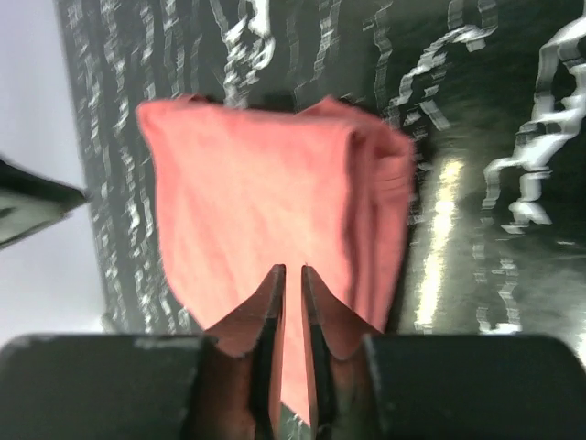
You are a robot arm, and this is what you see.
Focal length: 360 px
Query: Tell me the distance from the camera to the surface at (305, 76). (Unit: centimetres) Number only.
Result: 23.2
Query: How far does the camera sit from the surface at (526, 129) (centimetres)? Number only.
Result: 15.1
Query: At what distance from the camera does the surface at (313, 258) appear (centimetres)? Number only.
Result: 21.5
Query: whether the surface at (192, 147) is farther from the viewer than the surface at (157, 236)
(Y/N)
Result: N
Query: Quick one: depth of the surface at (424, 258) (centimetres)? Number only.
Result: 19.9
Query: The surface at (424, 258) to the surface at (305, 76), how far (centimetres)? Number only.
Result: 13.6
